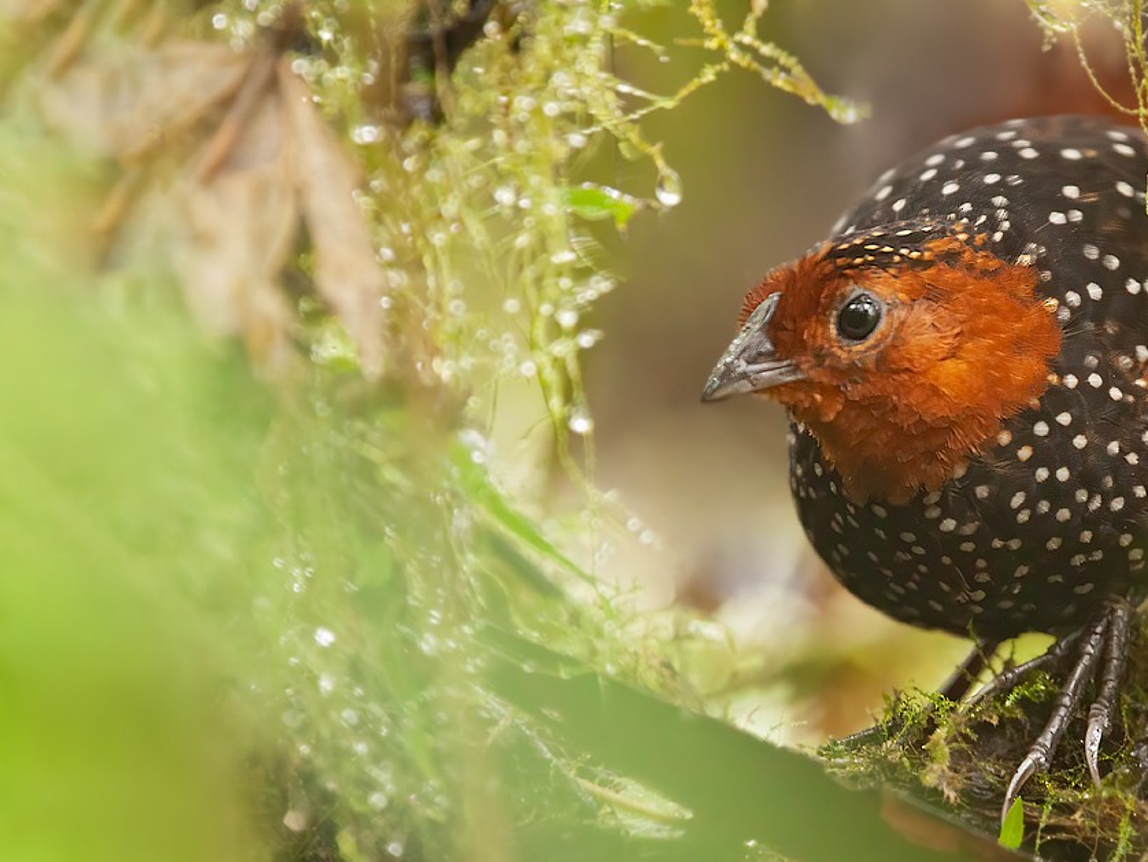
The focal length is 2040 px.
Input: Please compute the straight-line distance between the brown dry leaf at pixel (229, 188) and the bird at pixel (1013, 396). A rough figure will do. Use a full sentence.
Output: From the brown dry leaf at pixel (229, 188) to the bird at pixel (1013, 396) it is 117 mm.
